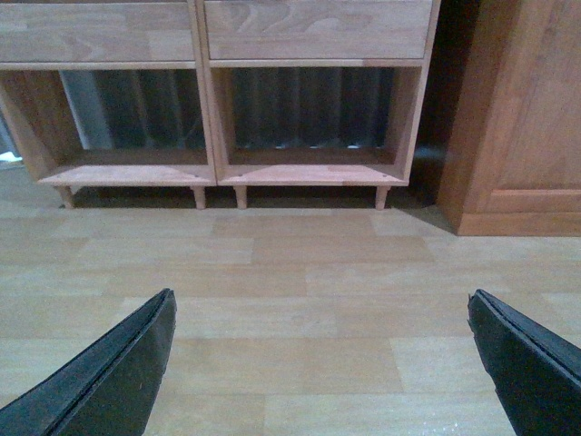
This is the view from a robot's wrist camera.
### Farther one, the darker wooden cabinet at pixel column 516, row 119 or the surface at column 352, row 352?
The darker wooden cabinet at pixel column 516, row 119.

### The surface at column 290, row 222 or the surface at column 387, row 17: which one is nearer the camera?
The surface at column 387, row 17.

### How far from the camera would you say the surface at column 132, row 376 is?
78 mm.

### Next: the surface at column 411, row 74 or the surface at column 161, row 336, which is closer to the camera?
The surface at column 161, row 336.

### So how far is the darker wooden cabinet at pixel column 516, row 119 from the surface at column 352, row 352?
706 mm.

